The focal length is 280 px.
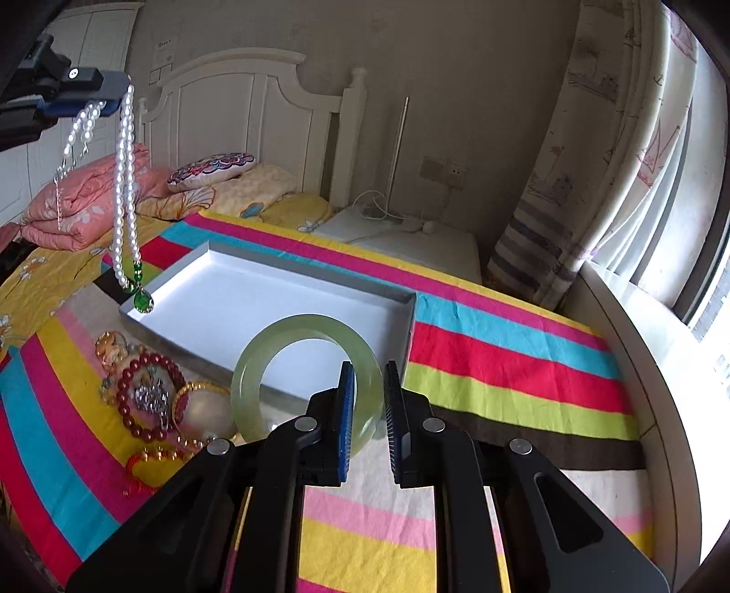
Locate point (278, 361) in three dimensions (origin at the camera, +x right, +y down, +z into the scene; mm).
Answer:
(-82, 55, 246)

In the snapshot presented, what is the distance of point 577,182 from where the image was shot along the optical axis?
0.542 meters

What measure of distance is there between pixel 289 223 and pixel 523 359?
2.616ft

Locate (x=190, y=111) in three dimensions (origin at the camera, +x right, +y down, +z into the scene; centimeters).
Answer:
(-92.7, -99.6, 99.9)

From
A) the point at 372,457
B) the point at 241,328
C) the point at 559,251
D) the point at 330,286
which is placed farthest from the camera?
the point at 559,251

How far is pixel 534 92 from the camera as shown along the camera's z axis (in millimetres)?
662

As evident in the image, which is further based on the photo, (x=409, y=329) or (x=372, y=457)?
(x=409, y=329)

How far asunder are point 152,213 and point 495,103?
1.339m

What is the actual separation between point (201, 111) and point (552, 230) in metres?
1.588

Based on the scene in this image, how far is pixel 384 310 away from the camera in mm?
328

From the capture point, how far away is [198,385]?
0.640 ft

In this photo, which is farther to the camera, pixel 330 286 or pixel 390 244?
pixel 390 244

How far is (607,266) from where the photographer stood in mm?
486

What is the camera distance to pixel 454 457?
0.202ft

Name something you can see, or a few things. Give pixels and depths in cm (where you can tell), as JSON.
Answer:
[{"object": "green bangle", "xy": [291, 379]}, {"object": "curtain", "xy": [606, 174]}, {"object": "white tray", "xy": [274, 301], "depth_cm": 31.1}, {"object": "striped cloth", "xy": [503, 364], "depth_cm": 29.0}, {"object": "pearl necklace", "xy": [125, 182]}]

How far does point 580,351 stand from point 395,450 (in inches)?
16.06

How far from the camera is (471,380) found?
265 millimetres

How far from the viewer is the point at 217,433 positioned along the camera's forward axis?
0.586ft
